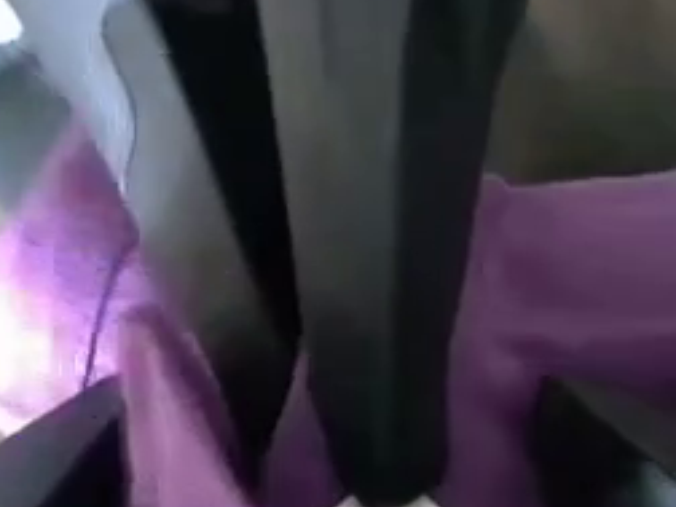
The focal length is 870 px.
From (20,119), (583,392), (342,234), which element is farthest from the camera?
(20,119)

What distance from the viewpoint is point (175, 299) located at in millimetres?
89

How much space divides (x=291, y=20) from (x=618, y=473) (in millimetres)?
54

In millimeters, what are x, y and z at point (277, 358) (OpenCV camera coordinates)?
(-6, 11, 87)

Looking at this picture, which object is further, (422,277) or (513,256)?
(513,256)

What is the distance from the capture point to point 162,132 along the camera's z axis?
0.083 meters

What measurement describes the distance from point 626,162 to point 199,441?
0.345 feet

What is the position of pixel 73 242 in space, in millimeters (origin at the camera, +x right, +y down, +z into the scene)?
(-36, -1, 114)

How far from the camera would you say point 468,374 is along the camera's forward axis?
107mm

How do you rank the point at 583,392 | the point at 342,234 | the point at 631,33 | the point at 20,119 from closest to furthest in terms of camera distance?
the point at 342,234, the point at 583,392, the point at 631,33, the point at 20,119

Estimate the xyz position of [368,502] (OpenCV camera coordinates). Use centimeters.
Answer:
(0.3, 2.6, 9.0)

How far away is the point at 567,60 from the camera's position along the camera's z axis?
174 millimetres

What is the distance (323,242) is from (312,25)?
1.9 centimetres

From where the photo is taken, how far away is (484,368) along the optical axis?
0.108 meters

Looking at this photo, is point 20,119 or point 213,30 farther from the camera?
point 20,119

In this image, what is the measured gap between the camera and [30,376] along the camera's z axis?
4.44 inches

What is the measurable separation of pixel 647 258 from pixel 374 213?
5.4 cm

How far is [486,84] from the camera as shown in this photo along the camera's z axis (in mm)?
79

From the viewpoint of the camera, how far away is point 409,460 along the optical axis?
0.088 metres

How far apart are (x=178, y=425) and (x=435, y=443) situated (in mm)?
27

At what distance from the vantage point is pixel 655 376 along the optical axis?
113 millimetres

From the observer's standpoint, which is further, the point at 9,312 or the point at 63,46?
the point at 9,312
